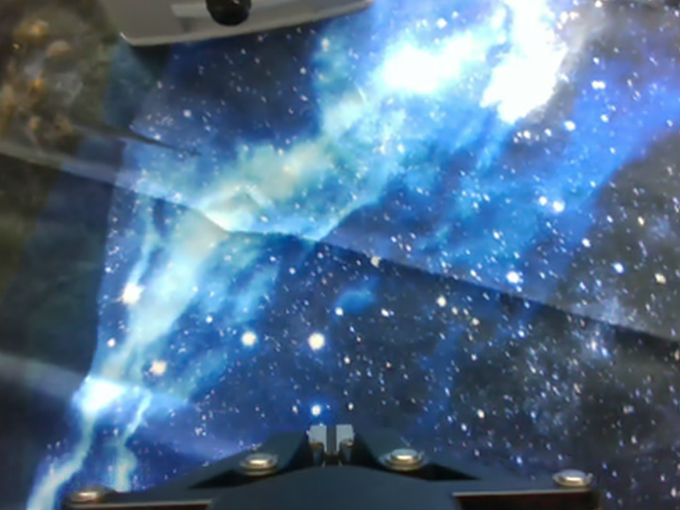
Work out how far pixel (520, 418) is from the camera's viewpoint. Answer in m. It's about 0.411 m away.
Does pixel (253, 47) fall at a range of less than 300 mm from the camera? No
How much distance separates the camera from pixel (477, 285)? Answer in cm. Estimated at 43.4 cm.
